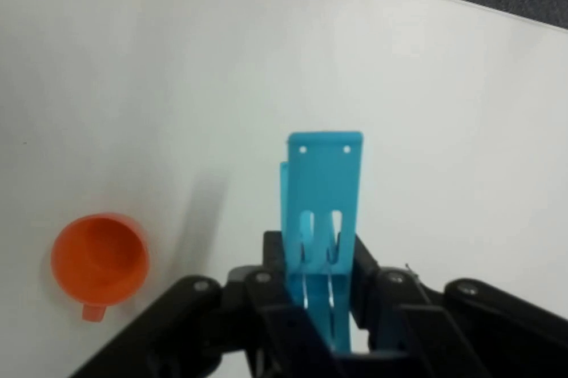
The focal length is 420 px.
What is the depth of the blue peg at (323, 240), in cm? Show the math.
True size ~ 2.4 cm
Edge pixels: (283, 238), (354, 242)
Size in the image = sqrt((354 - 283)**2 + (242 - 238)**2) = 71 px
Distance = focal length * true size / size in the image = 420 * 2.4 / 71 = 14.2 cm
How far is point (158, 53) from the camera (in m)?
0.273
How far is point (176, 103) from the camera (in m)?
0.279
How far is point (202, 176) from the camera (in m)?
0.290
